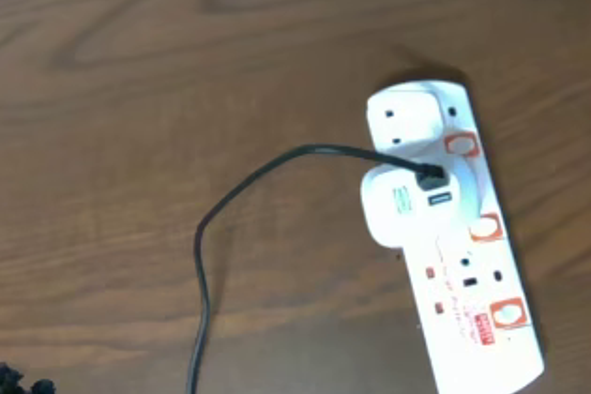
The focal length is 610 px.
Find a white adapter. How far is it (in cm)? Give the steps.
Location: (434, 218)
Edges: (418, 311), (521, 281)
Size in the image = √((521 − 418)² + (311 − 281)²) = 107 px
Actual size ≈ 6.7 cm
Distance = focal length × actual size ÷ size in the image = 610 × 6.7 ÷ 107 = 38.2 cm
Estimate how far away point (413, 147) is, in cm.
39.7
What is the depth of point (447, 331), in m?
0.377
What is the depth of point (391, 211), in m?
0.366
